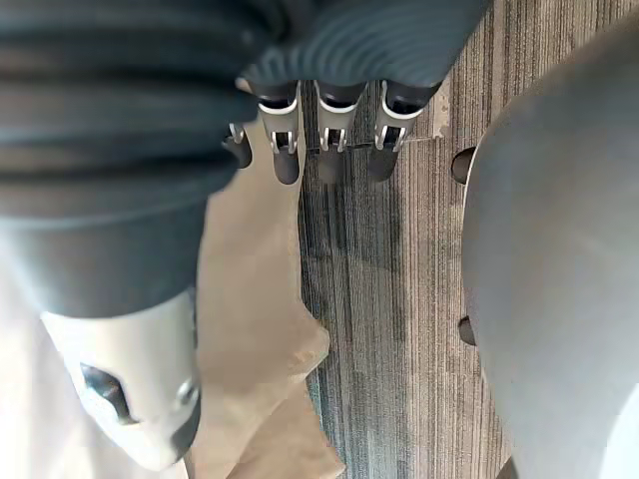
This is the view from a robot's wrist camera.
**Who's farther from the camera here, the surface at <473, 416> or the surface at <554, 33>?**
The surface at <473, 416>.

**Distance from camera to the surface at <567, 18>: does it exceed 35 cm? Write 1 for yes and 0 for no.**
1

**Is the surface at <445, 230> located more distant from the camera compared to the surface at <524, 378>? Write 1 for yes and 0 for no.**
1

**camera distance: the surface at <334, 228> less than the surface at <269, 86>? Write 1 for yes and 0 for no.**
0

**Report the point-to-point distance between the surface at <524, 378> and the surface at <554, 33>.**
63.0 cm.

